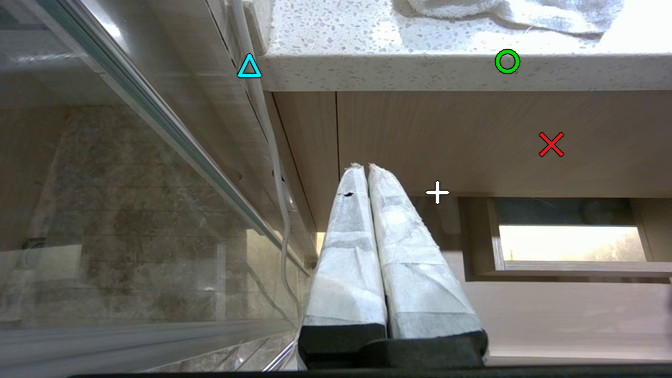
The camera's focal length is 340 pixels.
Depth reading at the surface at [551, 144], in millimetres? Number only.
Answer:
360
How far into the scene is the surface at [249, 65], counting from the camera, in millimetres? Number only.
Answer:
195
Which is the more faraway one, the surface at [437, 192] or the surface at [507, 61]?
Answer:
surface at [437, 192]
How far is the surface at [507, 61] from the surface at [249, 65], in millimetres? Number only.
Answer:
160
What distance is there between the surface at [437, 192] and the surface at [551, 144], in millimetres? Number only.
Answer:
187
